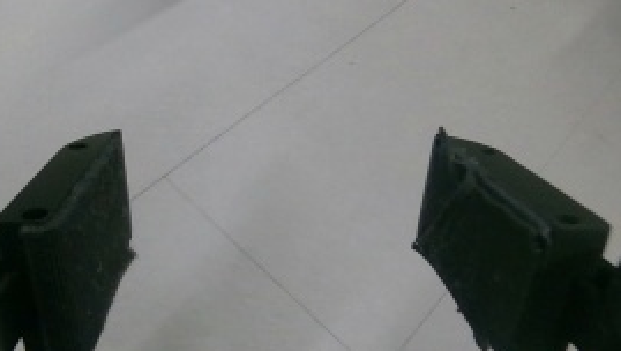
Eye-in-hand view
pixel (548, 202) depth (from camera): 8.5cm.
distance from camera to pixel (238, 199): 16.7cm.
measured depth of pixel (294, 289): 15.4cm.
